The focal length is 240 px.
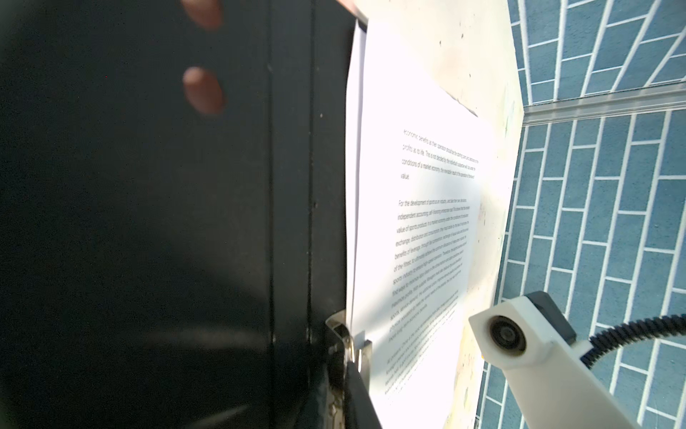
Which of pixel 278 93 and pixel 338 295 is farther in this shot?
pixel 338 295

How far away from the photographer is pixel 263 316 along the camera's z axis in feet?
0.231

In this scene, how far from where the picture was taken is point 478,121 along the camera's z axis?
23.7 cm

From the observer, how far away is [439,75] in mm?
152

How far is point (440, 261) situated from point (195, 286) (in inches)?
7.21

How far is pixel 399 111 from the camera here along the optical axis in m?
0.114

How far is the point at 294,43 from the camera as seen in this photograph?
0.068m

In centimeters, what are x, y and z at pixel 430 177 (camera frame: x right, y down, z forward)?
(6.2, -3.3, 15.3)

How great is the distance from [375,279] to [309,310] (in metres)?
0.042

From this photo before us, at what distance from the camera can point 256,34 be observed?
0.199 ft

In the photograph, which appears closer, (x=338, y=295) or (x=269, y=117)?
(x=269, y=117)

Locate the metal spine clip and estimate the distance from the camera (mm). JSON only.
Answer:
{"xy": [348, 341], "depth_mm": 96}

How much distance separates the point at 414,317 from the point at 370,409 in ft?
0.342

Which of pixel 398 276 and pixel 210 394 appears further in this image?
pixel 398 276

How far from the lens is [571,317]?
52.6 centimetres

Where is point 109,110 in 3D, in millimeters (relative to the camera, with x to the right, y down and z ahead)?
(-40, -21, 43)

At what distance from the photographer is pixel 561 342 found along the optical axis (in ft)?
0.388

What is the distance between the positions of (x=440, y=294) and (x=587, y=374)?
0.327 feet
